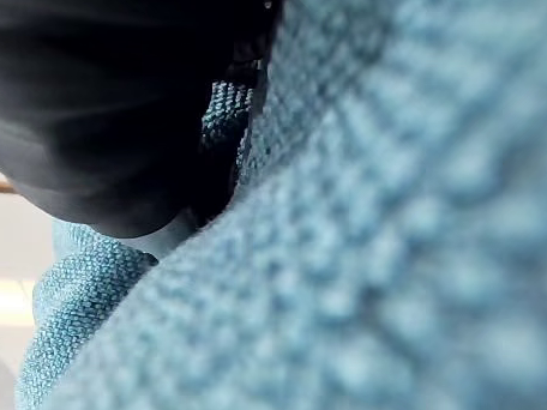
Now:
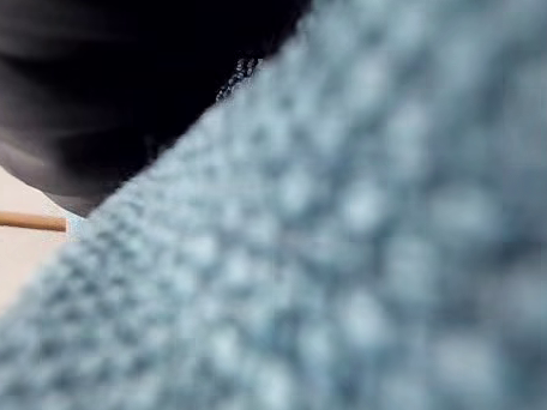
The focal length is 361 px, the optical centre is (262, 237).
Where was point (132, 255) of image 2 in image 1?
moved
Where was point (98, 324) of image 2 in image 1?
moved
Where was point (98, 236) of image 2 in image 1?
moved
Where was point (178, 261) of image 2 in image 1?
moved
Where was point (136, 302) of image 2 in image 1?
moved
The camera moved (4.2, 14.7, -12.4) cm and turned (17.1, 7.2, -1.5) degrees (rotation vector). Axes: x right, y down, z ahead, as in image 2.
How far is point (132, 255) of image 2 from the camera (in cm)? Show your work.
In image 1: it moved, so can't triangulate
Estimated depth ≈ 4.7 cm
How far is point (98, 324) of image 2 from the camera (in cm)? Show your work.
In image 1: it moved, so can't triangulate
Estimated depth ≈ 4.4 cm
